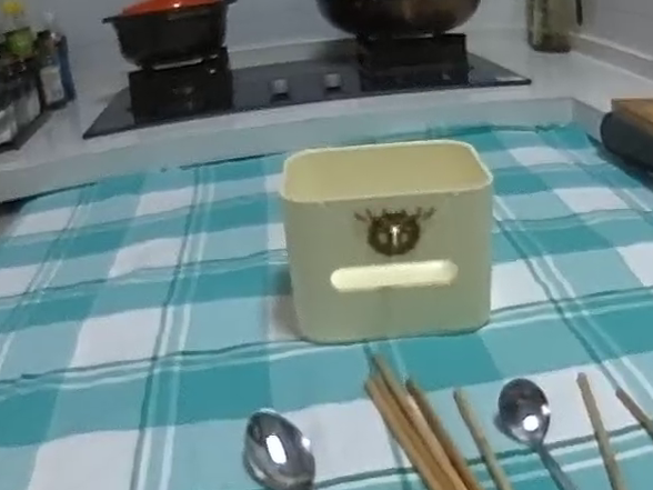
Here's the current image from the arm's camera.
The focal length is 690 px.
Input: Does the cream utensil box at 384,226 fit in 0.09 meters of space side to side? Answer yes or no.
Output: No
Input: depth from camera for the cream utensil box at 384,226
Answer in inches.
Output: 19.5 inches
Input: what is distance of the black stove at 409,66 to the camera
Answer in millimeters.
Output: 1178 millimeters
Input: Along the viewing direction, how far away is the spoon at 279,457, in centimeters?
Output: 41.7 centimeters
